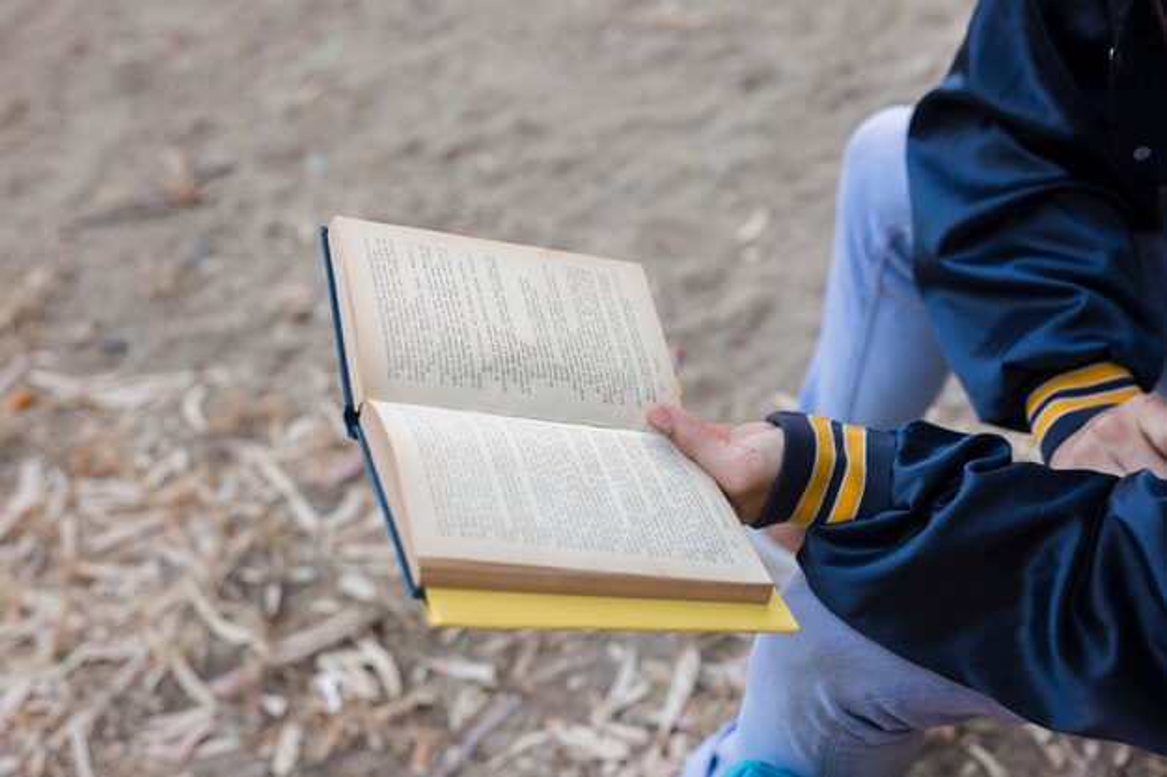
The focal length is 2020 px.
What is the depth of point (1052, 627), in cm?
96.6
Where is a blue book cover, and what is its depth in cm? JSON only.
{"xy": [355, 418], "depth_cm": 104.2}
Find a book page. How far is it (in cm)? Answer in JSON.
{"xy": [563, 498], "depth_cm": 98.1}
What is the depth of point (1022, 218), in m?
1.178
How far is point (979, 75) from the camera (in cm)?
119.1
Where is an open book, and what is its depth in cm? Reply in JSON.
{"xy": [532, 440], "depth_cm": 101.6}
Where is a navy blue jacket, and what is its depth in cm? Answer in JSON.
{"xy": [990, 567], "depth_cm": 98.8}
